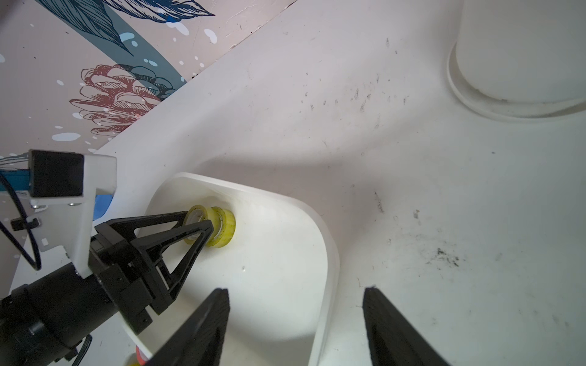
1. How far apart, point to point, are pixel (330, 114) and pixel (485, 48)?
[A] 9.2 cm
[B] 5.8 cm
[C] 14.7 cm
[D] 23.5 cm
C
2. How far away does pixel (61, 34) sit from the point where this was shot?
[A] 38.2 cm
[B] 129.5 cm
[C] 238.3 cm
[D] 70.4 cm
A
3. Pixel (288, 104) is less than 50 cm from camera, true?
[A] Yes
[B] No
A
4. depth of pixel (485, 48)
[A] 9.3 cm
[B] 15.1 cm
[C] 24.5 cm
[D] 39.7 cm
B
